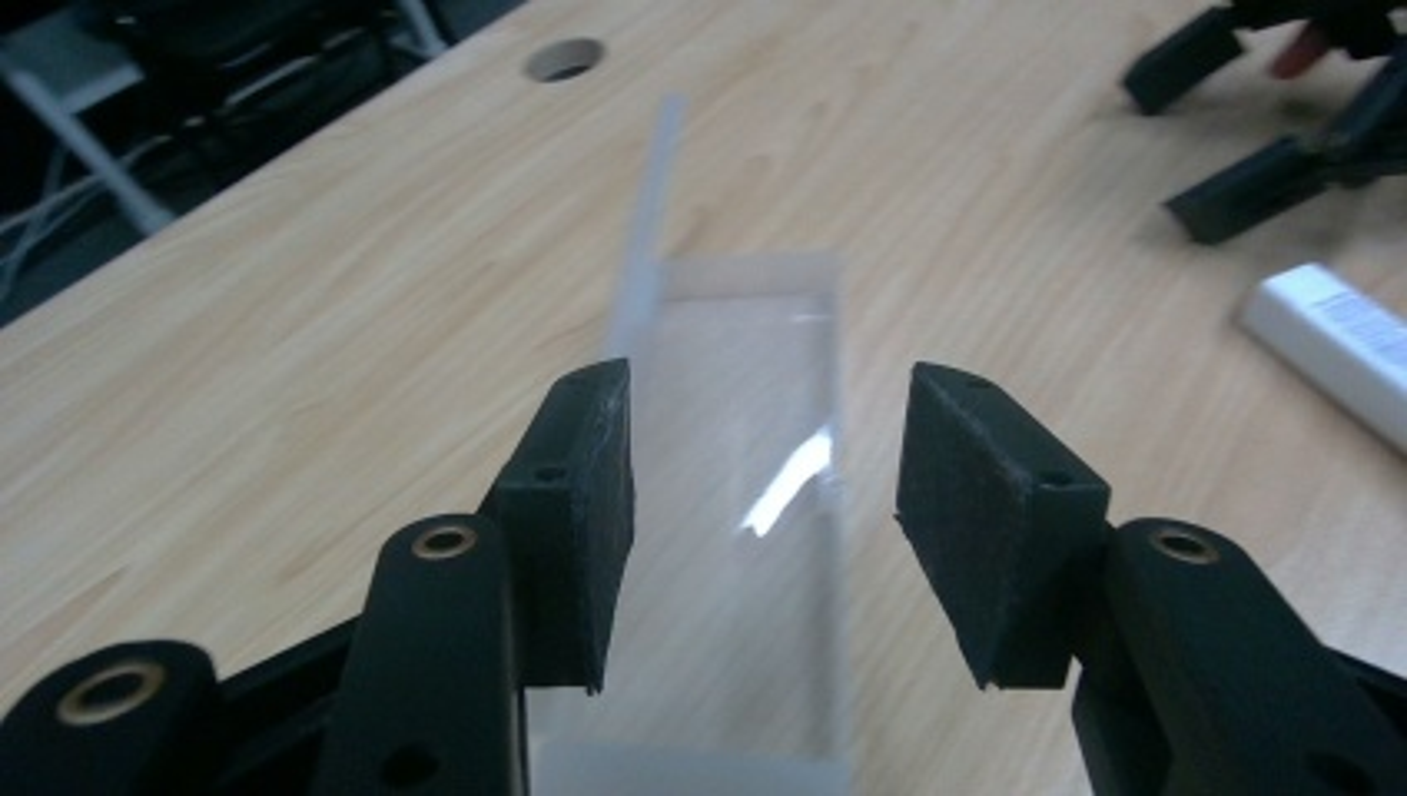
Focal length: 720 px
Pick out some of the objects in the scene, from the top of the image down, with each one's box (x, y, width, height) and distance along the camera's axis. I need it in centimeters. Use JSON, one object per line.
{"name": "clear plastic box", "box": [528, 255, 322, 541], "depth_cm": 19.5}
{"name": "white rectangular box", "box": [1241, 262, 166, 189], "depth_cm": 20.0}

